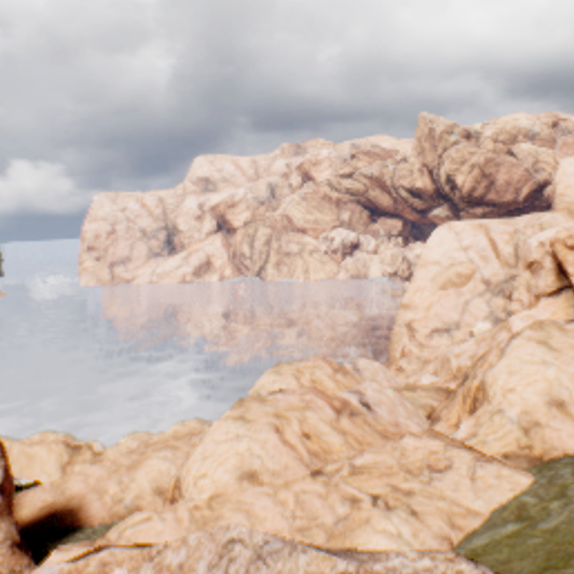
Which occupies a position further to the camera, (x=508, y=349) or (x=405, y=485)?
(x=508, y=349)

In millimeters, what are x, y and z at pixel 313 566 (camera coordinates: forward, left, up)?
(20072, -721, -6826)

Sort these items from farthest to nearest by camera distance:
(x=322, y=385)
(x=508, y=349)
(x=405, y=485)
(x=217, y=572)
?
(x=322, y=385) > (x=508, y=349) > (x=405, y=485) > (x=217, y=572)

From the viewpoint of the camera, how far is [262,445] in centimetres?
3453

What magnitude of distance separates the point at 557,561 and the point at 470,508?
6314 mm

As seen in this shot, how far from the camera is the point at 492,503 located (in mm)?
28297

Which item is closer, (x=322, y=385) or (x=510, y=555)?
(x=510, y=555)

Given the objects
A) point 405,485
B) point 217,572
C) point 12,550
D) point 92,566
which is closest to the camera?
point 217,572

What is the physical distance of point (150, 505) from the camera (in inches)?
1770

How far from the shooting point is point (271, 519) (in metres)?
27.2

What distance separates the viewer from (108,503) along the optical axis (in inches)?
1775

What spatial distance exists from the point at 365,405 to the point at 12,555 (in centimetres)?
1893

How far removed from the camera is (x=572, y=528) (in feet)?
77.7

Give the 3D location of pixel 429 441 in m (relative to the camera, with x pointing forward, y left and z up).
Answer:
(30.93, -5.88, -5.92)

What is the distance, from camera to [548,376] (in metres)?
36.4

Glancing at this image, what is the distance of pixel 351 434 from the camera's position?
3747 cm

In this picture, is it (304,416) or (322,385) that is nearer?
(304,416)

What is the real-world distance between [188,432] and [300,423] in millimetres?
17625

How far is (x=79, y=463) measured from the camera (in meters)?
62.1

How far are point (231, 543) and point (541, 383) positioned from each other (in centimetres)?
2091

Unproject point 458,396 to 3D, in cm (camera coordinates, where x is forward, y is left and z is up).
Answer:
(4049, -936, -549)

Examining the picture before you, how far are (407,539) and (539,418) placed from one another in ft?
40.0

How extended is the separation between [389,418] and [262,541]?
22248 mm
